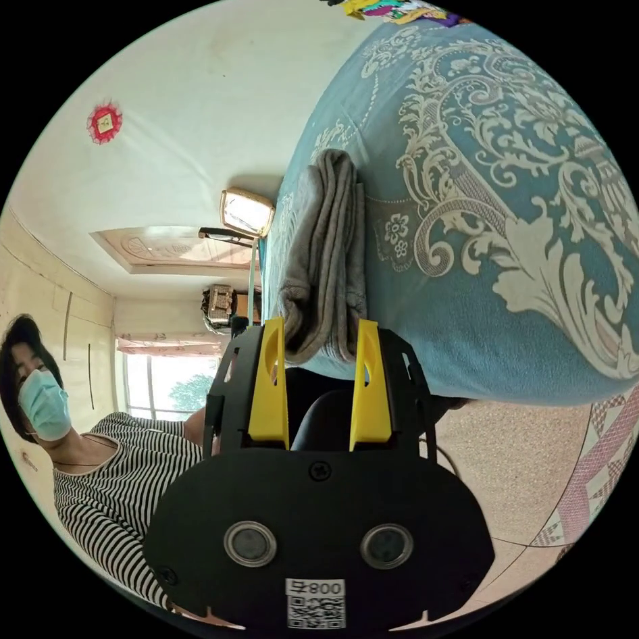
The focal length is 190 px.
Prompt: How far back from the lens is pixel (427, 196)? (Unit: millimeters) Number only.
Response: 145

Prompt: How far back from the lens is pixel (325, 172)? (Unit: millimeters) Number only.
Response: 212

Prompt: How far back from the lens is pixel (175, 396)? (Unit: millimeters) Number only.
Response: 2641

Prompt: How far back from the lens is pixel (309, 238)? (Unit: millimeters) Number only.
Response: 217

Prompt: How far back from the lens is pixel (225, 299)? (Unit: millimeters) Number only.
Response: 2350

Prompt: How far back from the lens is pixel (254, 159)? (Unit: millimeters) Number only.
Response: 738

